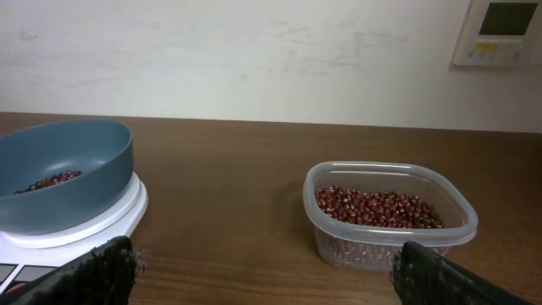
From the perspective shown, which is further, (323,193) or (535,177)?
(535,177)

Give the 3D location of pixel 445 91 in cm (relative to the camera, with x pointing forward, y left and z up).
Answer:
(57.0, -36.9, 12.6)

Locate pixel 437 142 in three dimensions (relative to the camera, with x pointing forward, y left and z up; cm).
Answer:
(55.1, -34.0, 1.9)

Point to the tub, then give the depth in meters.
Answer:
(389,233), 0.236 meters

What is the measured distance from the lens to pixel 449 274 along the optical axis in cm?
7.0

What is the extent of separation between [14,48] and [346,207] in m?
0.748

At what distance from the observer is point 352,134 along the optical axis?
1.904 ft

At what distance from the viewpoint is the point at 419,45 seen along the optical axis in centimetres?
53.0

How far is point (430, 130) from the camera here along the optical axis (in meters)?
0.600

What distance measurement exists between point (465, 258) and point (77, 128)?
0.501 m

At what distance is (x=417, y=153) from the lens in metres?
0.511

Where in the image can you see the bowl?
[76, 169]

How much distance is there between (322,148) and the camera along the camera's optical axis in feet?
1.713

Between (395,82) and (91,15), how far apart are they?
62.9 cm

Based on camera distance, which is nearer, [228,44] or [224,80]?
[228,44]

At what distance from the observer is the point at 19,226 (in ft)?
0.820

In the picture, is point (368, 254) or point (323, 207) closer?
point (368, 254)

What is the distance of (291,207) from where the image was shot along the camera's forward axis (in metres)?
0.376

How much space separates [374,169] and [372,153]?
0.621 feet
